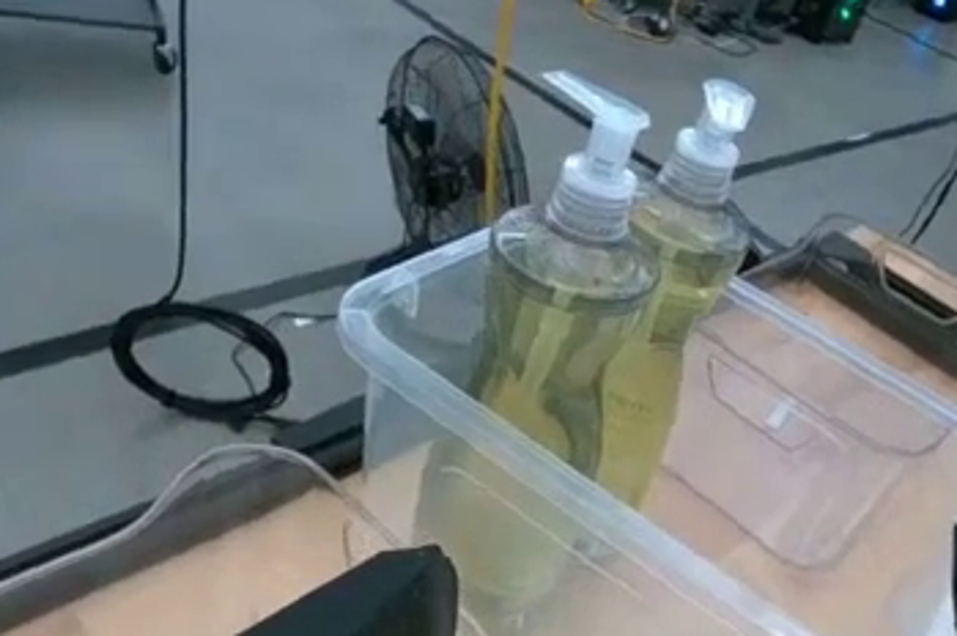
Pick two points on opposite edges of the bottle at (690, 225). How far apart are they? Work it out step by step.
True size ≈ 15.0 cm
Edges: (603, 444), (745, 90)
Size in pixels = sqrt((745 - 603)^2 + (444 - 90)^2) = 381 px
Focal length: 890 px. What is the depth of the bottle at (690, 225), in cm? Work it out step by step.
Distance from the camera = focal length * true size / size in pixels = 890 * 15.0 / 381 = 35.0 cm
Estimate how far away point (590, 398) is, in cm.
35.2
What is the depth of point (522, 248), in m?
0.313
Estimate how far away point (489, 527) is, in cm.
35.1
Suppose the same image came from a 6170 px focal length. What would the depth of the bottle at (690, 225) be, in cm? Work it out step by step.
Distance from the camera = focal length * true size / size in pixels = 6170 * 15.0 / 381 = 242.9 cm
